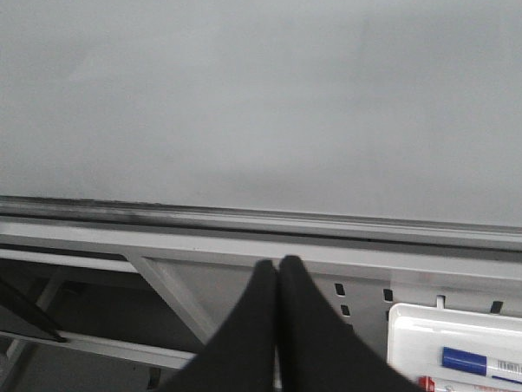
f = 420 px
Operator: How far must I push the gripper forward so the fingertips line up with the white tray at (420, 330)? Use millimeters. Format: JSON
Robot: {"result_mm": 181}
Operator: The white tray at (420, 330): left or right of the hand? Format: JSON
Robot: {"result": "right"}
